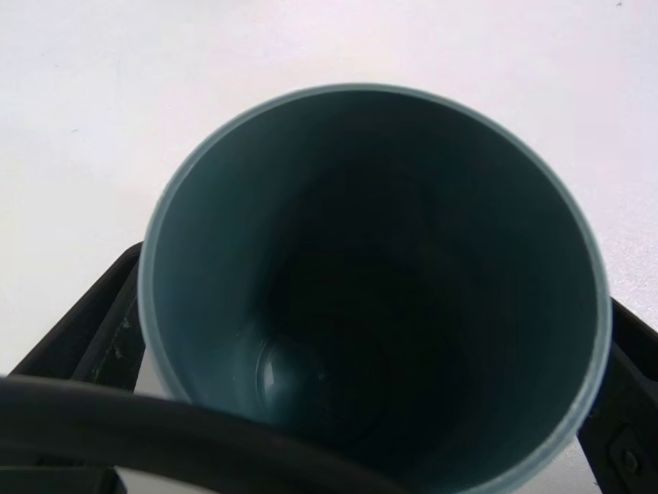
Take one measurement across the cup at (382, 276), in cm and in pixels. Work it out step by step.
True size ~ 7.2 cm
Edge pixels: (164, 191), (604, 363)
Size in pixels = sqrt((604 - 164)**2 + (363 - 191)**2) = 472 px
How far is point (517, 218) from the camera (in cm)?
8.6
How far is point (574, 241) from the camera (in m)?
0.074
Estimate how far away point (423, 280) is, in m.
0.122
